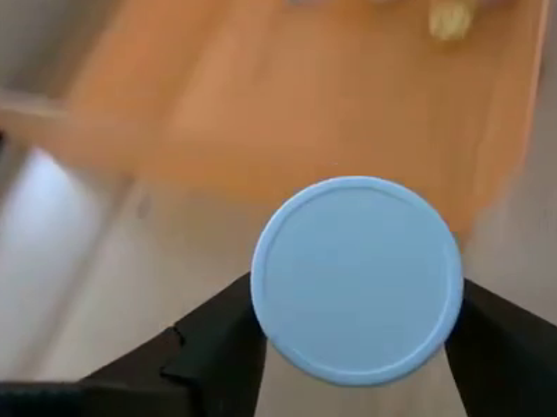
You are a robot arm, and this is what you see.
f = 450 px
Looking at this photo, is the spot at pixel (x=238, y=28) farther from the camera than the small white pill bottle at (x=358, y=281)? yes
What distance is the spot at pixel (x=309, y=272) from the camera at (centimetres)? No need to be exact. 8
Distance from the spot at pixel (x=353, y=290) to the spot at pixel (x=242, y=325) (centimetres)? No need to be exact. 2
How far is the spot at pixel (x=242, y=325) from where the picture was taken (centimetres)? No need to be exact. 8
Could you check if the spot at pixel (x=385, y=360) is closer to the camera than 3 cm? no
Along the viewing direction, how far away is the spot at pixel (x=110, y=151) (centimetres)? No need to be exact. 21
